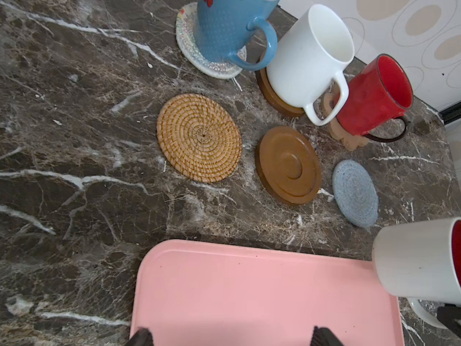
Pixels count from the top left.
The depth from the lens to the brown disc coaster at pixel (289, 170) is 34.3 centimeters.
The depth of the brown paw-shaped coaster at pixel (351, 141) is 43.2 centimeters.
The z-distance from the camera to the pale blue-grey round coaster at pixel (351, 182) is 40.3 centimeters.
